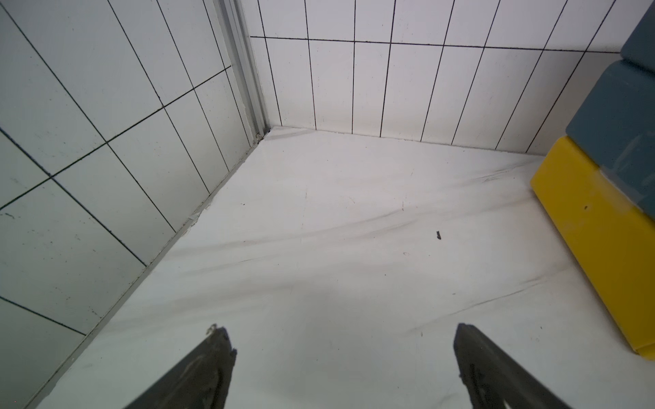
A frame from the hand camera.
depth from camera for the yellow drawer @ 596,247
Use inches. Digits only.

8.7

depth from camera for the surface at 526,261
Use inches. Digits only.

9.7

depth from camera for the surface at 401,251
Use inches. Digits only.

10.1

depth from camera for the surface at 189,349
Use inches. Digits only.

7.5

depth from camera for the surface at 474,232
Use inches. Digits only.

10.7

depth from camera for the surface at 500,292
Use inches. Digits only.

8.8

